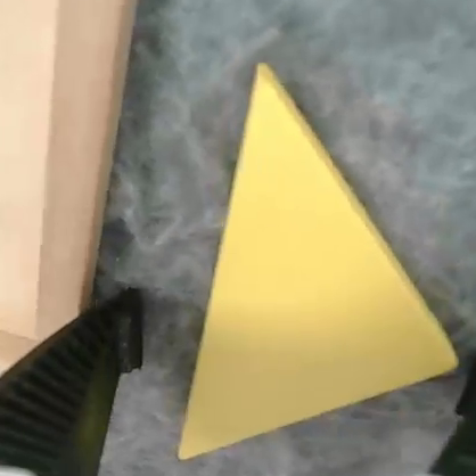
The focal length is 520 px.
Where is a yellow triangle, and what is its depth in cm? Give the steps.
Position in the image: (305, 261)
Opposite edges: (217, 260), (425, 302)
Apparent size = √((425 - 217)² + (302 - 260)²) = 212 px
Real size ≈ 4.3 cm
Distance = focal length · real size / apparent size = 520 · 4.3 / 212 = 10.5 cm
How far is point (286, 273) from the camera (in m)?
0.107
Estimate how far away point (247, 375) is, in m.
0.124
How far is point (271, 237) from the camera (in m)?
0.103
